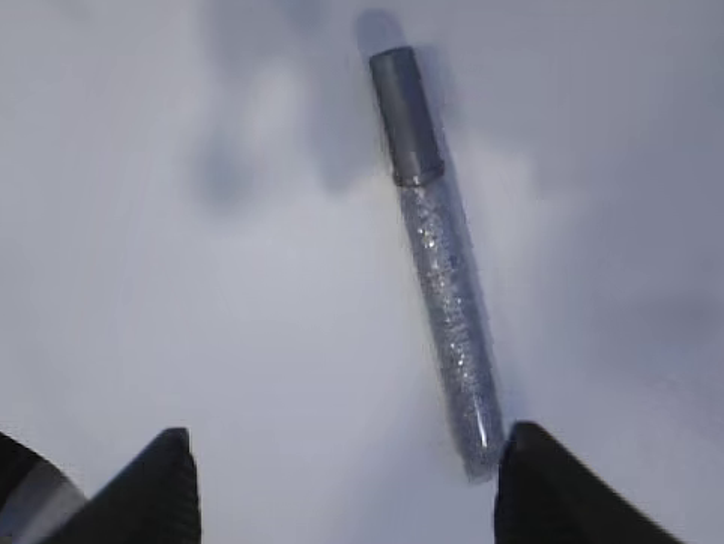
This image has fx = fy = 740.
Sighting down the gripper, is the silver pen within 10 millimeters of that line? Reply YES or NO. NO
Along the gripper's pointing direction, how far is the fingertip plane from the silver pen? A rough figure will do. 83 millimeters
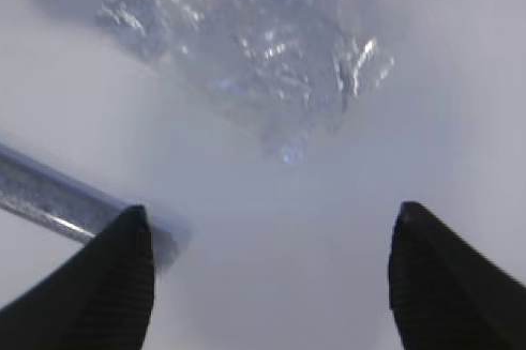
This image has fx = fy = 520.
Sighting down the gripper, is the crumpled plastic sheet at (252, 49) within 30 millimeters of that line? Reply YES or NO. YES
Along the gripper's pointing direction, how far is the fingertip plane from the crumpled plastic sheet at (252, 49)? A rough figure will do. 71 millimeters
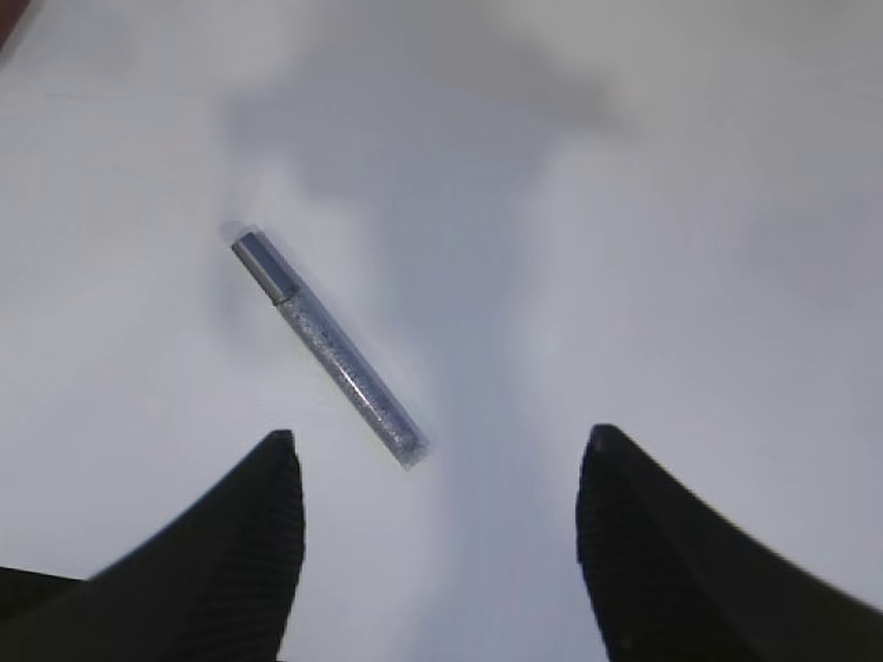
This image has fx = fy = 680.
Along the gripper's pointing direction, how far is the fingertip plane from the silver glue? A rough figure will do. 168 millimeters
